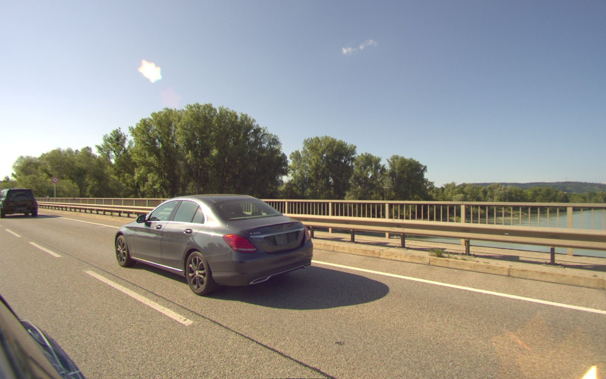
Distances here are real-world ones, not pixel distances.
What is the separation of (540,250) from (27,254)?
11.8 metres

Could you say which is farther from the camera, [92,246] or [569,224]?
[92,246]

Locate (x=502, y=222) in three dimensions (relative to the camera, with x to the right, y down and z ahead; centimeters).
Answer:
(439, 71, 677)

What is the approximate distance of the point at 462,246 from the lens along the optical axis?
700 centimetres

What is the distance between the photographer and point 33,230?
13371mm

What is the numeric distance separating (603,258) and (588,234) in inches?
53.0

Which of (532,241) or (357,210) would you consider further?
(357,210)

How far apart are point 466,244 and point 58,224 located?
18.0 metres

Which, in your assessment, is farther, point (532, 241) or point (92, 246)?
point (92, 246)

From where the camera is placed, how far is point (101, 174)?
79.7 m

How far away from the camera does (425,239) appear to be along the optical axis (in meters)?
7.95

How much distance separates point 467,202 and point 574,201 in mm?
1837

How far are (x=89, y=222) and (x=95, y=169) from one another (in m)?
72.4

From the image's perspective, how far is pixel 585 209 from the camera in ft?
19.4

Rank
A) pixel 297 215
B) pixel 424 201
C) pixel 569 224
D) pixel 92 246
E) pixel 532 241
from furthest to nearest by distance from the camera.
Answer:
pixel 92 246 > pixel 424 201 > pixel 569 224 > pixel 532 241 > pixel 297 215

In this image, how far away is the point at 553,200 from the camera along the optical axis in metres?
6.26

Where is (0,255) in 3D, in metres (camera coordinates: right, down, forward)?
(-7.37, 1.60, 7.80)

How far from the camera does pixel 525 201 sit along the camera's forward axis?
649cm

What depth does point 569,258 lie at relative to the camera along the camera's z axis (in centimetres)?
564

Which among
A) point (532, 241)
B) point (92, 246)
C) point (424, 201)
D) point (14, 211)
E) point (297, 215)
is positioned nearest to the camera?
point (297, 215)

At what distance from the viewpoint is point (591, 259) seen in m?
5.59

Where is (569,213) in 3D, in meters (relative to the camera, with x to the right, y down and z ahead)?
(5.20, 0.46, 6.04)

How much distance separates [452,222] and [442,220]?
1.61 metres
